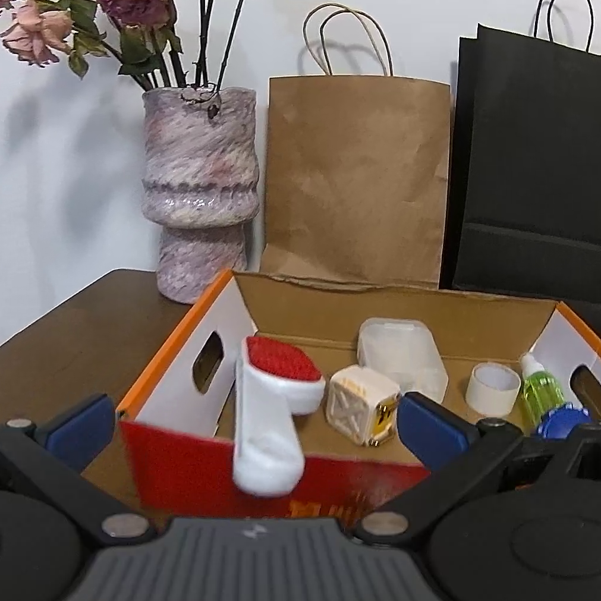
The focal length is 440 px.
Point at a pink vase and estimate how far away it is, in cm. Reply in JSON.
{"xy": [201, 178], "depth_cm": 44.4}
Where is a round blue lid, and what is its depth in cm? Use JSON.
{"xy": [561, 419], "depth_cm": 24.6}
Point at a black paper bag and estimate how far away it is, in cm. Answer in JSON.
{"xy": [564, 138], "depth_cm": 34.7}
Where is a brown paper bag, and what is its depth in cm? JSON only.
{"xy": [356, 154], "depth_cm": 45.6}
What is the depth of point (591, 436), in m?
0.08
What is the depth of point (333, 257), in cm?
49.0
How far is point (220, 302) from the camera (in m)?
0.37
